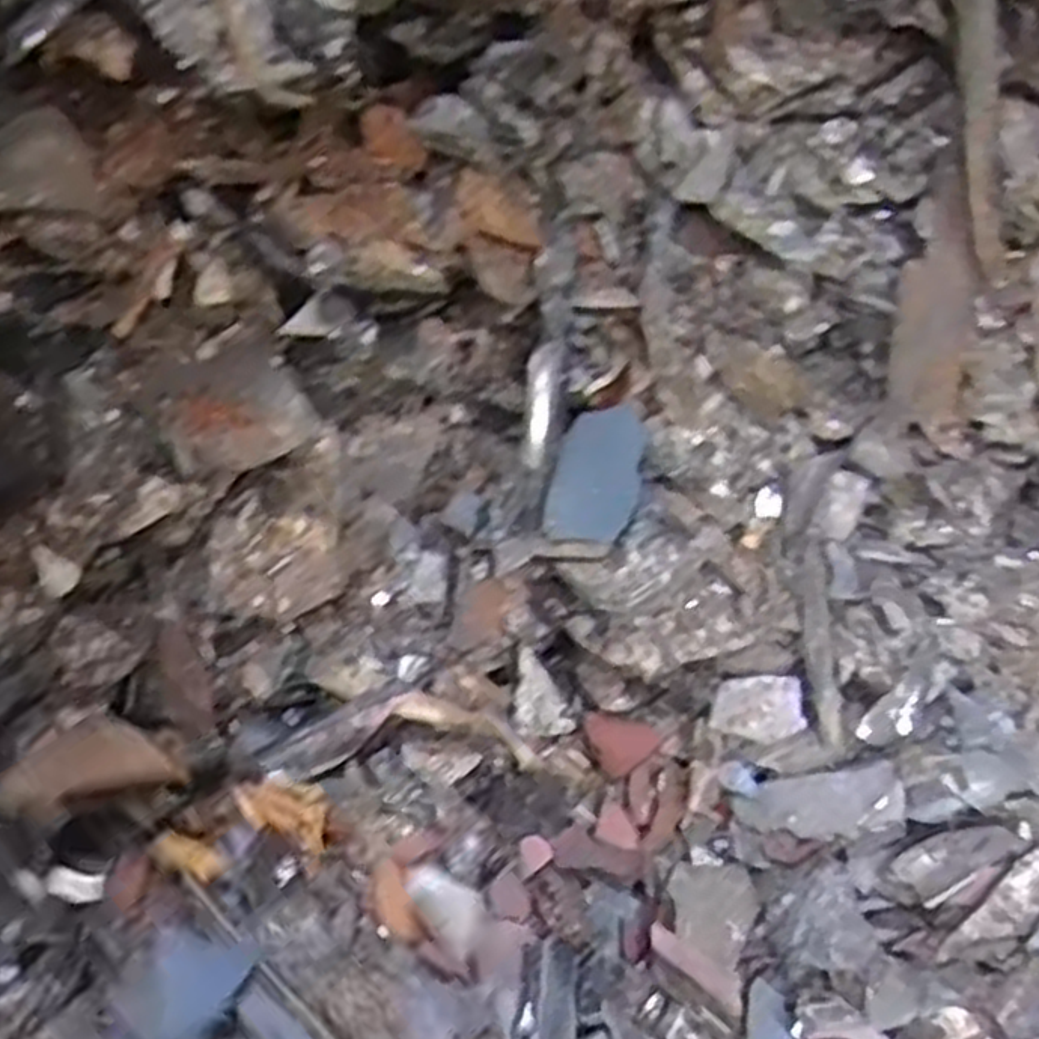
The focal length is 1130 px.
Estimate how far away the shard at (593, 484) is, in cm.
83.8
